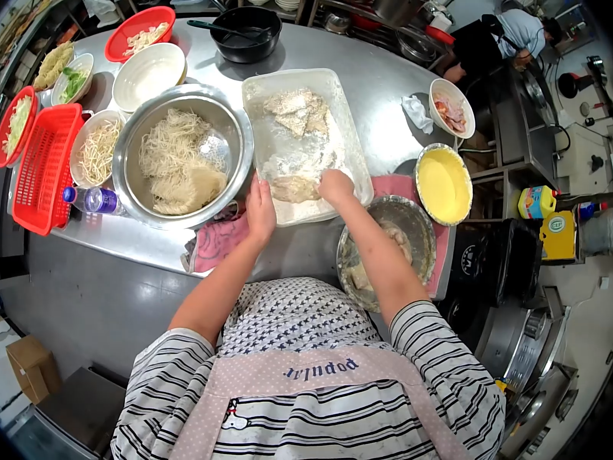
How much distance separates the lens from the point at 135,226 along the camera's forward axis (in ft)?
1.67

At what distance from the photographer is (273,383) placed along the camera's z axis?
0.20m

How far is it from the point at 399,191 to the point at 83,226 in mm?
975

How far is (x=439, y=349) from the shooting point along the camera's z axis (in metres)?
0.23

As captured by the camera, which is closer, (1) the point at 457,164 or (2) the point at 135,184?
(2) the point at 135,184

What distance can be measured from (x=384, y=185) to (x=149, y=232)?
0.66m

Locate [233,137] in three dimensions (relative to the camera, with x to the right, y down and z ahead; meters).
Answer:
(-0.186, -0.236, 0.552)

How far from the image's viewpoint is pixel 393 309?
0.35 m

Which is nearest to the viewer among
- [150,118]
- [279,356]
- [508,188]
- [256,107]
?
[279,356]

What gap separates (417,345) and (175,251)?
57.7 centimetres

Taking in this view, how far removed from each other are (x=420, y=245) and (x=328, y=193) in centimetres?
32.0

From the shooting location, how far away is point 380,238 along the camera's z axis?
1.318 ft

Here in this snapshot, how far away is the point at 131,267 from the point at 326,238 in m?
1.26

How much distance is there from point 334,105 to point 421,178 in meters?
0.33

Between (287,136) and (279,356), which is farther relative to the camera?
(287,136)

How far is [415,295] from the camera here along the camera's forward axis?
34.4cm

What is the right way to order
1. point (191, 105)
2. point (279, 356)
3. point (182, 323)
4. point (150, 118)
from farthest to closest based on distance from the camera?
1. point (191, 105)
2. point (150, 118)
3. point (182, 323)
4. point (279, 356)

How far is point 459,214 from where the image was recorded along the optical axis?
616 millimetres

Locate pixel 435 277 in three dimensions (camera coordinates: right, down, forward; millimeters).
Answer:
(422, 157, 678)

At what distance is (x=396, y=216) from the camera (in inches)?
23.96

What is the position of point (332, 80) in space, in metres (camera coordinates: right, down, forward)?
(0.071, -0.385, 0.519)

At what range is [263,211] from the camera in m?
0.45

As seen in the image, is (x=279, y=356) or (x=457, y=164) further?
(x=457, y=164)
